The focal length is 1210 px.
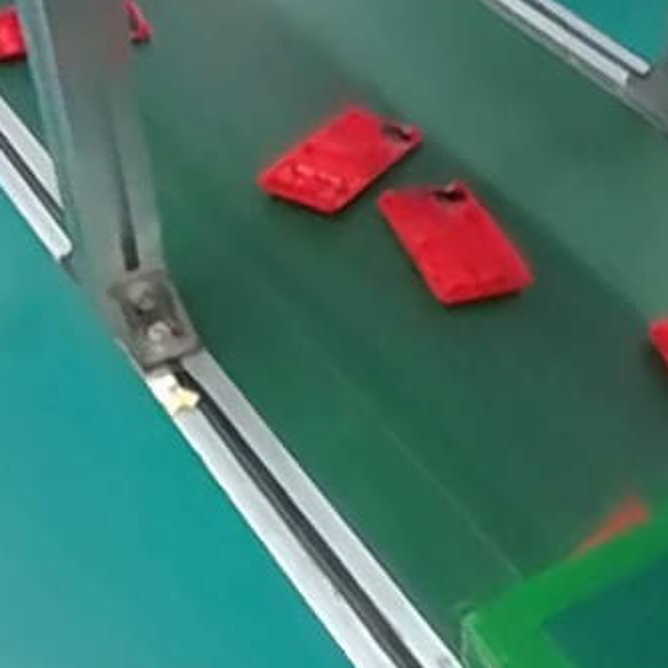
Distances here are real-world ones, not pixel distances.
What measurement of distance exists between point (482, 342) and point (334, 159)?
0.195 meters

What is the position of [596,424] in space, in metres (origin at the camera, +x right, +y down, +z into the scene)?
(0.143, 0.049, 0.650)

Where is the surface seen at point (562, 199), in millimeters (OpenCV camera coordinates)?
(177, -104, 936)

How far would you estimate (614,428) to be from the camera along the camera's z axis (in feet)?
2.128

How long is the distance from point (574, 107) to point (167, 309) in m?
0.409

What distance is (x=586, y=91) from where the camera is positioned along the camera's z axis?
949 mm

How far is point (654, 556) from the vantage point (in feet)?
1.483

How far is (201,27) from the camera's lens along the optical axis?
3.603 feet

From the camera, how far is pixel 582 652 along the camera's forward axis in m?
0.416

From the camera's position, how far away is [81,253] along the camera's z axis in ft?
2.309

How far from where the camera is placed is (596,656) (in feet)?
1.360

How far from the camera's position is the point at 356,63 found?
3.521 feet

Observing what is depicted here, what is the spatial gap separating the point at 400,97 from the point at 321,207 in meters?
0.274

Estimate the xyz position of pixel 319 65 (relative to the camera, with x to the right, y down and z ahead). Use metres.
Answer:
(-0.008, -0.224, 1.065)

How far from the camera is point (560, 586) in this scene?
439 millimetres
